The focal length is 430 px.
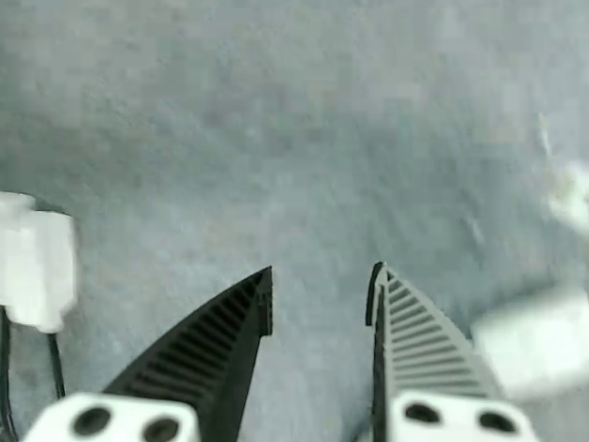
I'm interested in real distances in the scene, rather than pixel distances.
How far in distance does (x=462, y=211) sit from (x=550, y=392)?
100mm

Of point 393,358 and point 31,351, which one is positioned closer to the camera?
point 393,358

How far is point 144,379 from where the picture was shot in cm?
8.5

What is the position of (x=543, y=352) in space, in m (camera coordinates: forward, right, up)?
(0.203, 0.115, -0.061)

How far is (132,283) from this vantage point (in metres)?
0.213

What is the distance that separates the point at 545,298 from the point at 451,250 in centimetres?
4.9

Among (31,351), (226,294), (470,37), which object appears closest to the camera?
(226,294)

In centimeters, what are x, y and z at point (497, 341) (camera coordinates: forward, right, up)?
(20.4, 9.4, -5.6)

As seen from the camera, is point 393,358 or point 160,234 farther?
point 160,234

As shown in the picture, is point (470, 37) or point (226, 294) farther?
point (470, 37)

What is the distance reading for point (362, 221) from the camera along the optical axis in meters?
0.198

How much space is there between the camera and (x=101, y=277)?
21.4cm

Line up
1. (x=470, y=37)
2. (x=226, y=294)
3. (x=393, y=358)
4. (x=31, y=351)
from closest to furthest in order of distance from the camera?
1. (x=393, y=358)
2. (x=226, y=294)
3. (x=470, y=37)
4. (x=31, y=351)

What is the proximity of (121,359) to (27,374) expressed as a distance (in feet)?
0.180

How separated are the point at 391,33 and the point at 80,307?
19.7 centimetres

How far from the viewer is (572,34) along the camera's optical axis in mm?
174

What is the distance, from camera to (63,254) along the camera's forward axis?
19.3cm

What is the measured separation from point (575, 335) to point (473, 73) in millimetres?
128

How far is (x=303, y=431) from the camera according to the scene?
0.221 meters

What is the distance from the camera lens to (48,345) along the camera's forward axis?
22.4 cm

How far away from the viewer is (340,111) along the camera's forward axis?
188 millimetres

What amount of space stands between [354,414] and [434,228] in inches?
3.99

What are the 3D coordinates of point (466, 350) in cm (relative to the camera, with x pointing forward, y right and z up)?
(9.3, 3.7, -2.8)
